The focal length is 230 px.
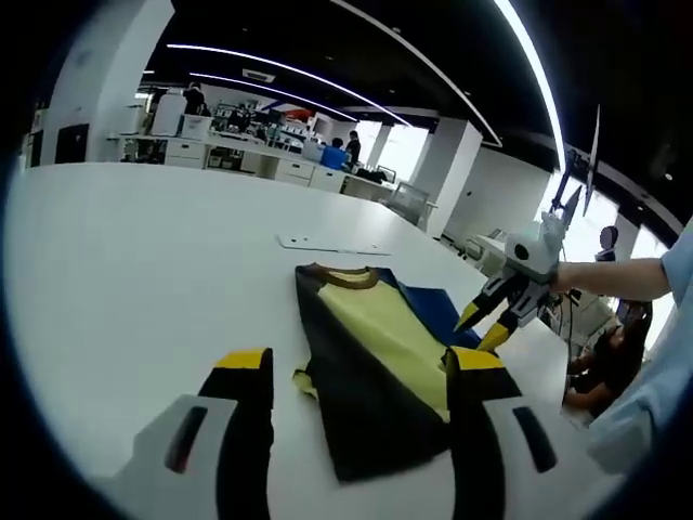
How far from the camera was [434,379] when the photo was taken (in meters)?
0.22

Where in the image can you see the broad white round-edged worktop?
(130,271)

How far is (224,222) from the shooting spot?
42.0cm

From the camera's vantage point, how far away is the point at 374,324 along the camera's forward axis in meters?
0.29

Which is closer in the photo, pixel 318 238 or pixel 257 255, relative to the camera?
pixel 257 255

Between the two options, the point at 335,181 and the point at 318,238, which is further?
the point at 335,181

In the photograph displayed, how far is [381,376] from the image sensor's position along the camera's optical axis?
0.21 meters

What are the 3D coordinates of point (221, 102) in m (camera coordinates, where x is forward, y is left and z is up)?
(4.391, 3.735, 4.157)

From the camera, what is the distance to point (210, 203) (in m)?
0.47

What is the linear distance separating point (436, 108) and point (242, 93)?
5.12 meters

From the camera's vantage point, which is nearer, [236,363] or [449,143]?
[236,363]

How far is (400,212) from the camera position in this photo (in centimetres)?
295.8

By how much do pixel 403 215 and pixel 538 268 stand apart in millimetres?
2795

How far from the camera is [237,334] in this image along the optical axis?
21.0 centimetres

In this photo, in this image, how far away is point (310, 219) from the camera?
2.042 ft

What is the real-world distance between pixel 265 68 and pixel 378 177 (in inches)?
172.94

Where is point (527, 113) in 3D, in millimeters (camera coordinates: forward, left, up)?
(2290, -2659, 2198)

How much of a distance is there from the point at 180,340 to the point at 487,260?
107.94 inches

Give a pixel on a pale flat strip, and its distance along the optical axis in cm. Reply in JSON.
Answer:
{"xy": [330, 245], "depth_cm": 51.4}
